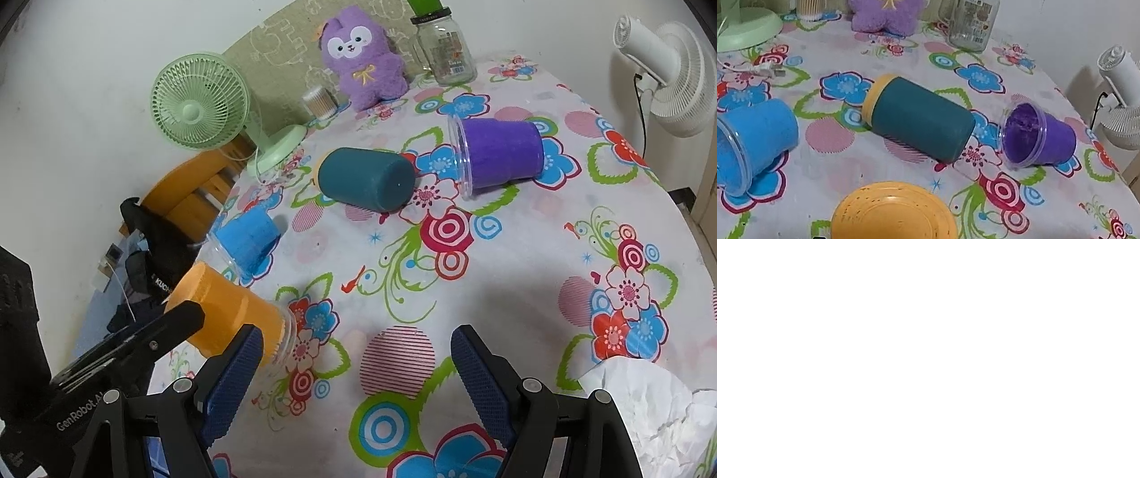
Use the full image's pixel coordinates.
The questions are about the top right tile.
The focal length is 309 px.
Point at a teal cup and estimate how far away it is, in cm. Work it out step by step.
Position in the image: (917, 121)
Endpoints: (867, 95), (967, 142)
Size in pixels = √((967 − 867)² + (142 − 95)²) = 110 px
True size ≈ 11.1 cm
Depth = focal length × true size ÷ size in pixels = 309 × 11.1 ÷ 110 = 31.2 cm
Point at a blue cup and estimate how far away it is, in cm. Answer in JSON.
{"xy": [747, 143], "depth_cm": 22.6}
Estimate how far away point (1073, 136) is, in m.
0.319
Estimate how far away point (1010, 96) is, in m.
0.445
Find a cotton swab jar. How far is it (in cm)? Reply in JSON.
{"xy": [810, 0], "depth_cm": 51.0}
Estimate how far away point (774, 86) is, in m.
0.374
